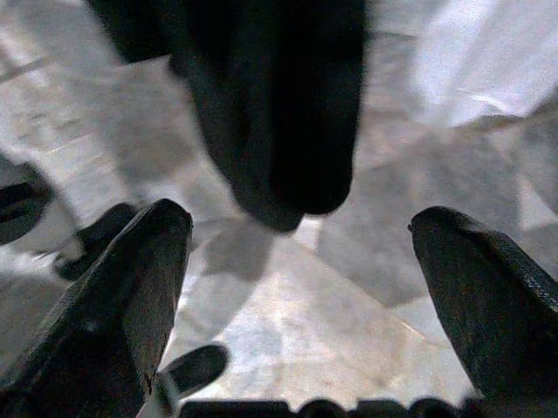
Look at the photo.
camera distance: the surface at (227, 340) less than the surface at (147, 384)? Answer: no
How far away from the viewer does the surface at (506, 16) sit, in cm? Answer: The image puts the surface at (506, 16) at a depth of 47.0 cm.
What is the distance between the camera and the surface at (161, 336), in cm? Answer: From the lens, the surface at (161, 336) is about 8.2 cm away.
